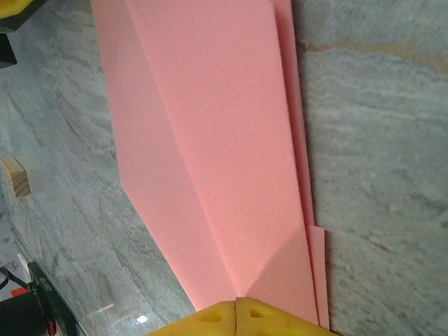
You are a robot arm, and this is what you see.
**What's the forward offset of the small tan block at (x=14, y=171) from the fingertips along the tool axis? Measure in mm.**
245 millimetres

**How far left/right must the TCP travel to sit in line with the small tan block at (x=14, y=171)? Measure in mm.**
233 millimetres left

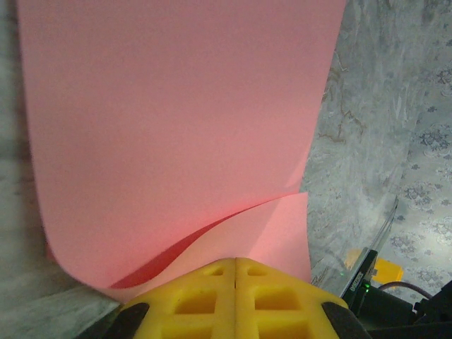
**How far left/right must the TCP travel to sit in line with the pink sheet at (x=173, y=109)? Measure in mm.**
14 millimetres left

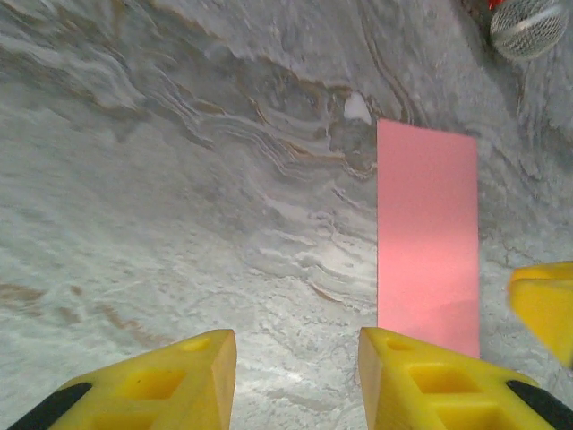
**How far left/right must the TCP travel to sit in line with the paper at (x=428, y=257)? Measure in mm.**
93 millimetres right

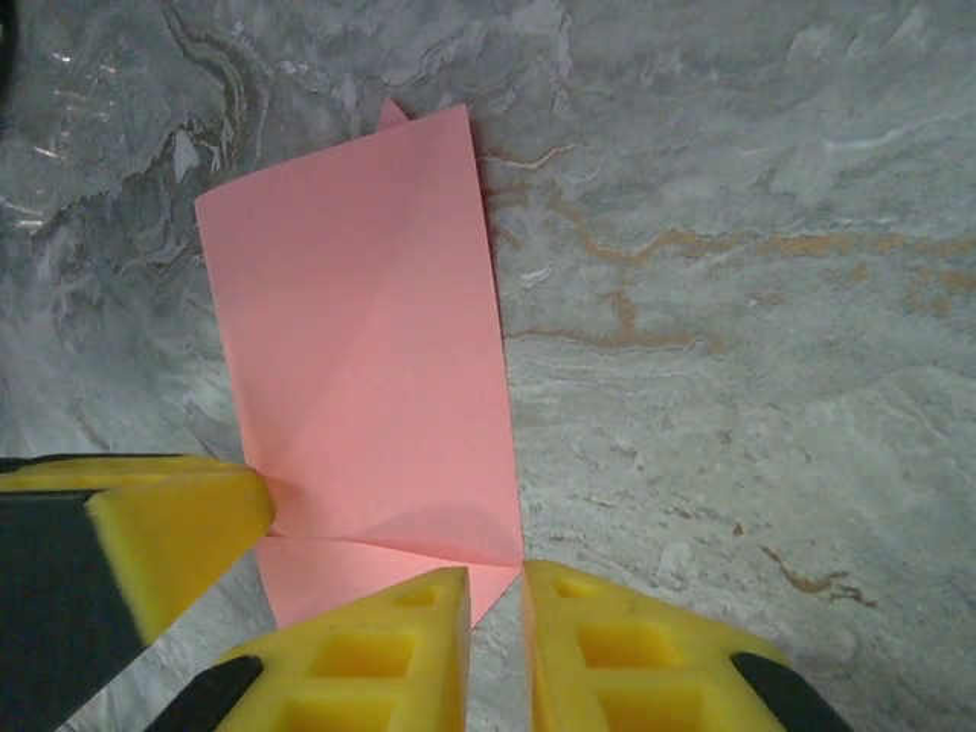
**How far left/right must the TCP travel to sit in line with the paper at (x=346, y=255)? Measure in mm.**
37 millimetres left

